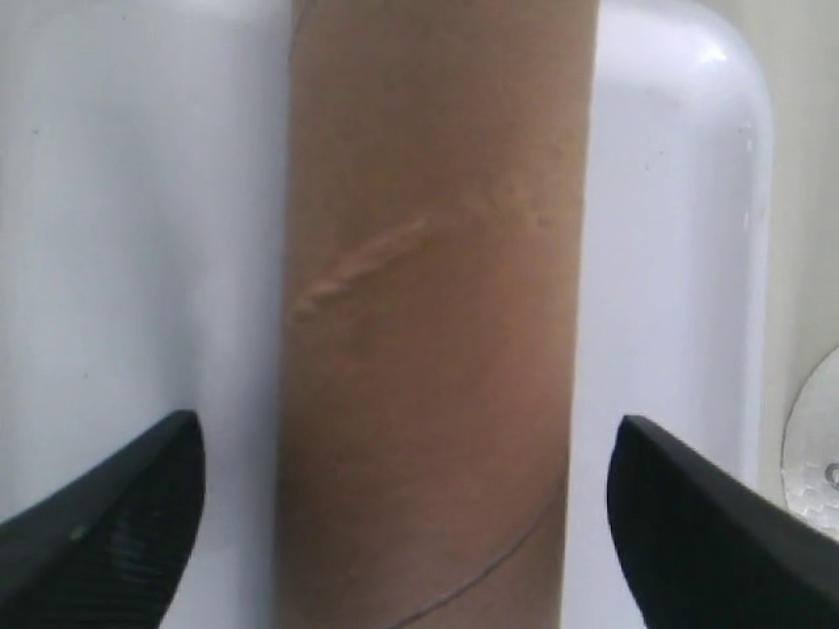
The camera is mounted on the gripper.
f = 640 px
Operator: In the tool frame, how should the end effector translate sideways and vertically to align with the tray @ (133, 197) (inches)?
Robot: Left 2.0 inches, then up 1.8 inches
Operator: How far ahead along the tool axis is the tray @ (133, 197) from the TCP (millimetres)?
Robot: 16 millimetres
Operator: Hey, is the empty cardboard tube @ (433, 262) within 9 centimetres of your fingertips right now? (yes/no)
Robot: Yes
